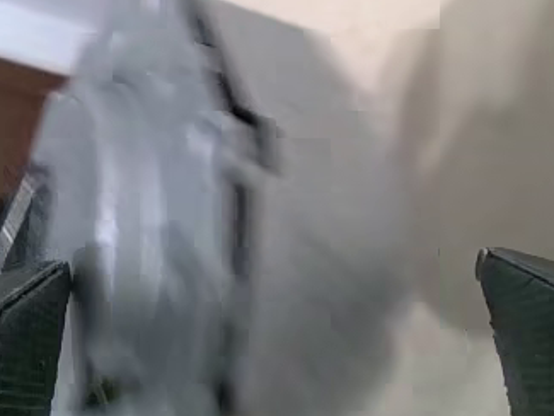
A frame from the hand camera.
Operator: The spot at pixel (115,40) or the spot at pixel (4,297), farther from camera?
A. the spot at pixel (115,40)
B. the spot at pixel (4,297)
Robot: A.
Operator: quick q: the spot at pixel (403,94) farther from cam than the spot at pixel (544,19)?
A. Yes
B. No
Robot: A.
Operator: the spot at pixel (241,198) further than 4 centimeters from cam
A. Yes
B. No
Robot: A.
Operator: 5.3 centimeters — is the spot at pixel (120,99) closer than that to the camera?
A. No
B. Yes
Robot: A.
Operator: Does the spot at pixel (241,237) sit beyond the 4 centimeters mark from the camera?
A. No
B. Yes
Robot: B.
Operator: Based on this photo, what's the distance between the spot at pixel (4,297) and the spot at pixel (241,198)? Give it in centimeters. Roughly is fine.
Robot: 3 centimeters
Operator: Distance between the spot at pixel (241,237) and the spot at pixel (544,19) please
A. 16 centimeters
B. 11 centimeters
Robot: B.
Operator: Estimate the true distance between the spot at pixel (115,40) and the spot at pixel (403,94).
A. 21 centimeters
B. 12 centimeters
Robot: B.
